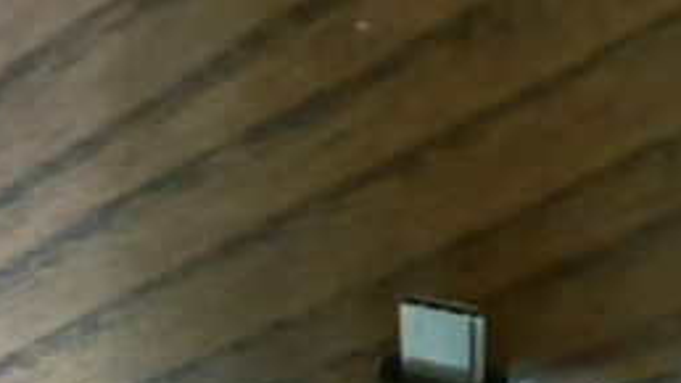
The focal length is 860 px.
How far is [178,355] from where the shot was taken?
0.090 m

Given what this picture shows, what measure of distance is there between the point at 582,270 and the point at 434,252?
14mm

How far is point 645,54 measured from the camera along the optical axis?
6.8 centimetres

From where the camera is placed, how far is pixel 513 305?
78mm

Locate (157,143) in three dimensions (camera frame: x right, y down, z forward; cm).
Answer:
(-1.6, -0.4, 8.2)

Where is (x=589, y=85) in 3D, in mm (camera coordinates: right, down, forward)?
(21, -9, 70)

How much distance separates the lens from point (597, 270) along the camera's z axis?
0.075 meters

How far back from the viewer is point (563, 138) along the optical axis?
7.2cm

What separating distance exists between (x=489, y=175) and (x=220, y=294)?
29 millimetres

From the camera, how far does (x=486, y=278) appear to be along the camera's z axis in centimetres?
7.8

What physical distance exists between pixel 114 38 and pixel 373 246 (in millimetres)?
28

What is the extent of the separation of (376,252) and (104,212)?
0.085ft

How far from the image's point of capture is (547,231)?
7.5 cm

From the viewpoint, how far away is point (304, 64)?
7.6cm

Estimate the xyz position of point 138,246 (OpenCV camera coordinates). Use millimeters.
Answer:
(-19, 6, 87)

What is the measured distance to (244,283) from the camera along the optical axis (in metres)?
0.085
